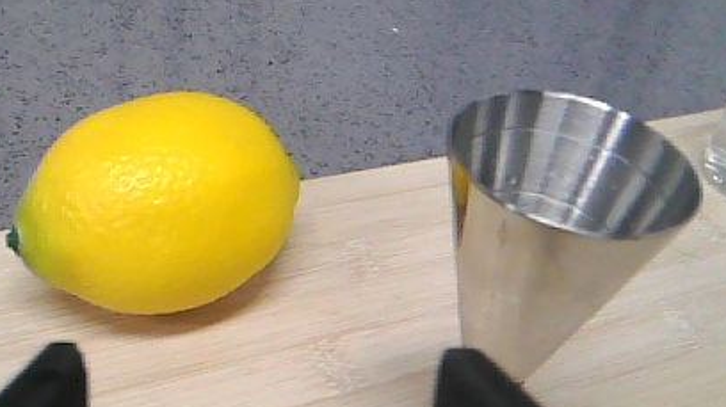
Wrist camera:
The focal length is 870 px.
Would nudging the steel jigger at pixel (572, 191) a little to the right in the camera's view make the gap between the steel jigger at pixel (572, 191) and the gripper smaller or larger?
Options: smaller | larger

larger

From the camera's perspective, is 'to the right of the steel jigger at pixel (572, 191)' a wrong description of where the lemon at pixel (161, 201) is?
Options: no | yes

yes

